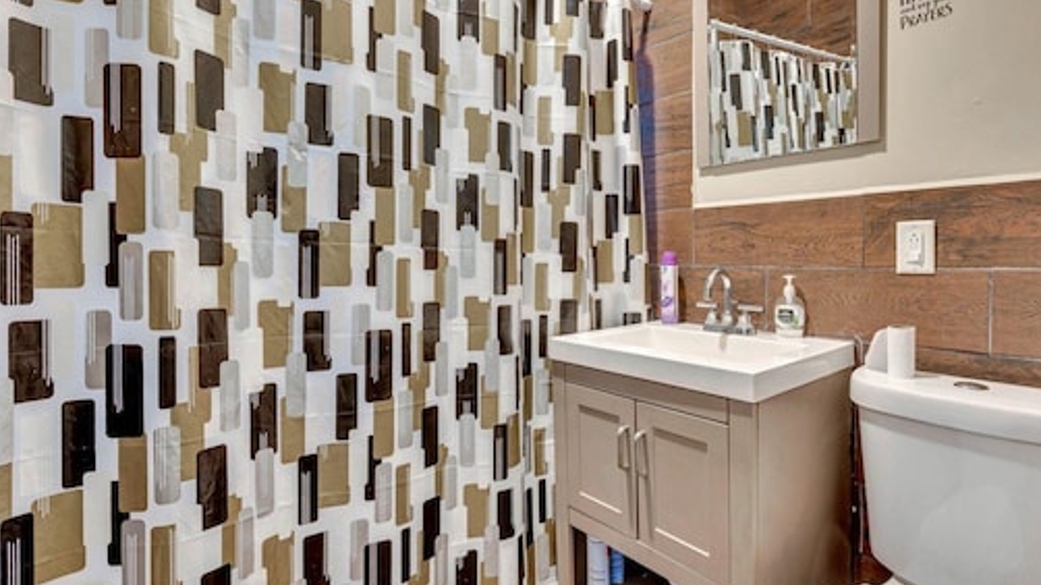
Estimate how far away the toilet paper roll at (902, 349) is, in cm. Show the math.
Edges: (901, 325), (901, 379)
True size ~ 10.8 cm
Size in the image = 379 - 325 = 54 px
Focal length ~ 540 px
Distance = focal length * true size / size in the image = 540 * 10.8 / 54 = 108.0 cm
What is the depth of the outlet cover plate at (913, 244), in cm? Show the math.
Edges: (915, 220), (915, 275)
True size ~ 12.3 cm
Size in the image = 275 - 220 = 55 px
Distance = focal length * true size / size in the image = 540 * 12.3 / 55 = 120.8 cm
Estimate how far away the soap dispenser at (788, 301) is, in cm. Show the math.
Edges: (790, 273), (790, 336)
True size ~ 16.4 cm
Size in the image = 336 - 273 = 63 px
Distance = focal length * true size / size in the image = 540 * 16.4 / 63 = 140.6 cm
